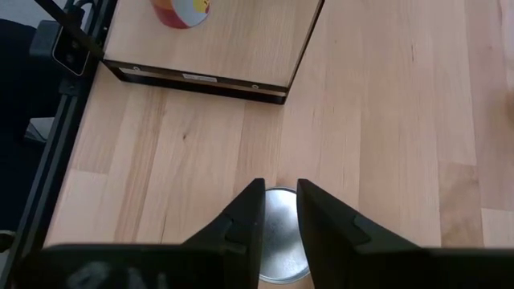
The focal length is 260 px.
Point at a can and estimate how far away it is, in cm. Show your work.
Location: (181, 13)
Edge pixels: (157, 14), (207, 14)
Apparent size = 207 - 157 = 50 px
Physical size ~ 5.3 cm
Distance = focal length * physical size / apparent size = 260 * 5.3 / 50 = 27.6 cm
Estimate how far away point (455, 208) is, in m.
0.296
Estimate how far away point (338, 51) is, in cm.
33.6
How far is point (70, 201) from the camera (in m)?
0.282
